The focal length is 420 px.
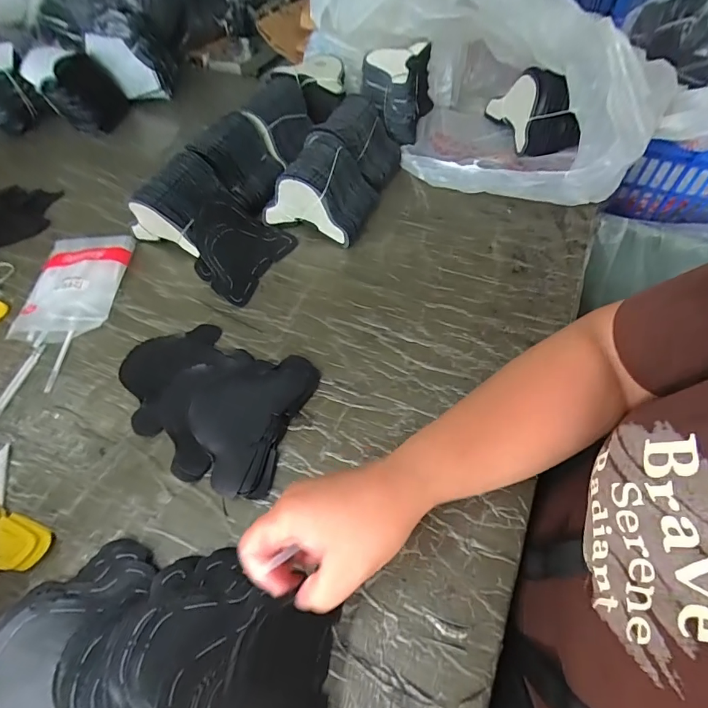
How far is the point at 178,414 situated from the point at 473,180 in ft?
1.587

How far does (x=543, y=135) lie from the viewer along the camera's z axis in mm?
636

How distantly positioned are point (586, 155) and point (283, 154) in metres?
0.411

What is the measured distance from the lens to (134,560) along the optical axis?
1.137ft

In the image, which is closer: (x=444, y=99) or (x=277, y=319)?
(x=277, y=319)

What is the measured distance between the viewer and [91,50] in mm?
710

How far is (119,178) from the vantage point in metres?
0.672

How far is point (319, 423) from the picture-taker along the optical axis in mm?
422

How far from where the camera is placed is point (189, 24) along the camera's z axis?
84.2 centimetres

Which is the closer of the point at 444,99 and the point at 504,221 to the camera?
the point at 504,221

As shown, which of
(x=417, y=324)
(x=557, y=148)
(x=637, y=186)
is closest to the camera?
(x=417, y=324)

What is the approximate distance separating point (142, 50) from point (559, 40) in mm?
670

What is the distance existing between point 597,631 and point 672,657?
45 mm

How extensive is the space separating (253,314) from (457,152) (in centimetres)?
41.7

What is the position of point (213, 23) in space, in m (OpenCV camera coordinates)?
(-0.278, -0.654, 0.830)

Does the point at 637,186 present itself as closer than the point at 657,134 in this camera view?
No

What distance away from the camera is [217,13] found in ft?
2.674

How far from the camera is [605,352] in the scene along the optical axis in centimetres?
31.3

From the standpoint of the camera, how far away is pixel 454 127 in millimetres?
721

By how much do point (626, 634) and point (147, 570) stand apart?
1.104ft

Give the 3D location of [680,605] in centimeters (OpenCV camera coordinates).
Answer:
(16.0, 12.3, 20.6)

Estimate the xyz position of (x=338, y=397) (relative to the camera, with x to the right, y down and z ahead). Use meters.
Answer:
(-0.016, 0.046, 0.438)

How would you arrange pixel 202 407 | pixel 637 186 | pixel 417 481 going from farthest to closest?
pixel 637 186
pixel 202 407
pixel 417 481
